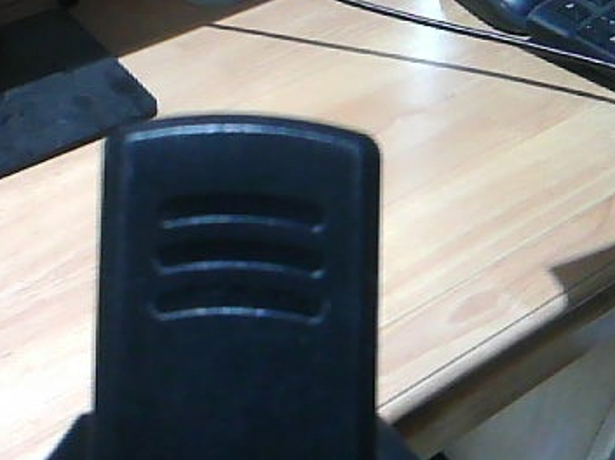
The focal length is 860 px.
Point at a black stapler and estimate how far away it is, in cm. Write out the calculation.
Pixel: (236, 396)
Endpoints: (94, 411), (374, 416)
Apparent size = sqrt((374 - 94)^2 + (416 - 411)^2) = 280 px
Actual size ≈ 3.1 cm
Distance = focal length * actual size / apparent size = 860 * 3.1 / 280 = 9.5 cm
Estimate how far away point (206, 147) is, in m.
0.097
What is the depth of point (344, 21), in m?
0.742
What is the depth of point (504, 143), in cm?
61.9
